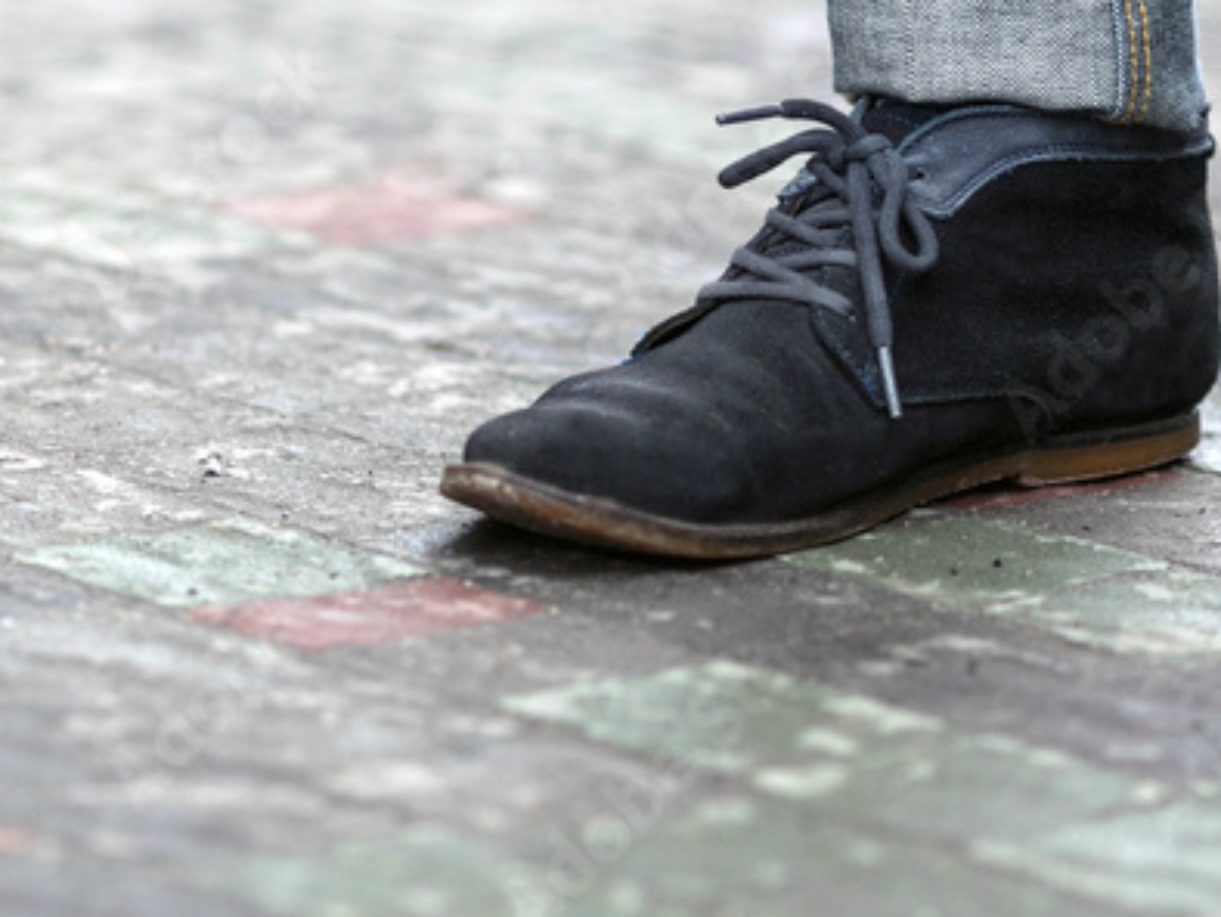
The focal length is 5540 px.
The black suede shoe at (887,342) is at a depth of 2.04 m.
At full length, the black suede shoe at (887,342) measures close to 0.30 m.
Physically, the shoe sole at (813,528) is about 0.27 m in length.
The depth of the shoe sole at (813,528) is 2.01 m.
